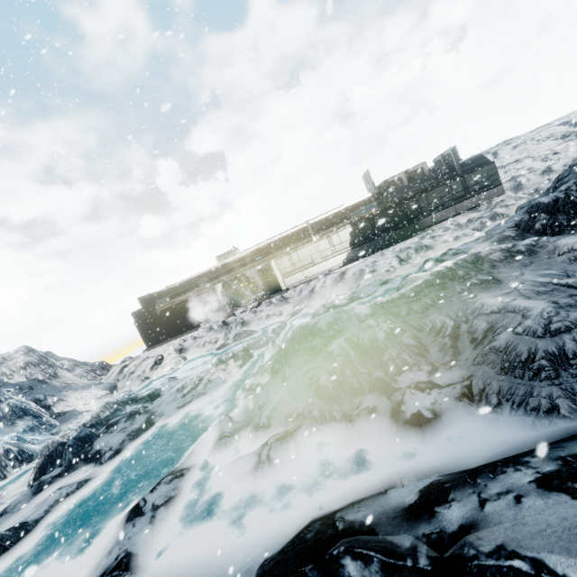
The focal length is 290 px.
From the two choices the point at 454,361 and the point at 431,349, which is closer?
the point at 454,361

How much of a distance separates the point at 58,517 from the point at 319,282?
1684 cm

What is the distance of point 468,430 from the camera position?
16.4 feet

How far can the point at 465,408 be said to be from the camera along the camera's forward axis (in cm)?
526

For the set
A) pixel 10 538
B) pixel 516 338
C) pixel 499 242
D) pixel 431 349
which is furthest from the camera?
pixel 499 242

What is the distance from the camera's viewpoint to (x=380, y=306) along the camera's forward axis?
884 cm

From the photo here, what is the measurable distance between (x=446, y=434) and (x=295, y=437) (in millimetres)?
3148

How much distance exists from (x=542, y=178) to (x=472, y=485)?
27.3m

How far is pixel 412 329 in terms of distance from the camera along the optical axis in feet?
24.9

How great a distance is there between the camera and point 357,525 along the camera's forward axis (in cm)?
360

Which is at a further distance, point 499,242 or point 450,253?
point 450,253

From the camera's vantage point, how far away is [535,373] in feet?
16.0

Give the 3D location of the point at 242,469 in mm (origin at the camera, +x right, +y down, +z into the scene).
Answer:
(-1012, 4016, 6410)

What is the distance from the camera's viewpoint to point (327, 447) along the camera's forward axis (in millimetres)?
6047

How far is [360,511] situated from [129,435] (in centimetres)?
981

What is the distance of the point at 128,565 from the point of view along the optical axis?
509 centimetres

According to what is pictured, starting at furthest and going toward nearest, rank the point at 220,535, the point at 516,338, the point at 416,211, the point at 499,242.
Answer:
1. the point at 416,211
2. the point at 499,242
3. the point at 516,338
4. the point at 220,535

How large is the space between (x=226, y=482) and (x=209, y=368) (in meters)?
8.19

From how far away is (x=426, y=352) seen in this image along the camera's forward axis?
682cm

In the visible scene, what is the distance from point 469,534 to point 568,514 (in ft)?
2.70

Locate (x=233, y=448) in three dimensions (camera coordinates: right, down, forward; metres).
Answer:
(-1.40, 4.10, 7.39)

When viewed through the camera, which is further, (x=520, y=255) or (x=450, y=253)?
(x=450, y=253)

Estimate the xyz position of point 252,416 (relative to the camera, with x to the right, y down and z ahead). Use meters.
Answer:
(-1.00, 3.61, 8.10)
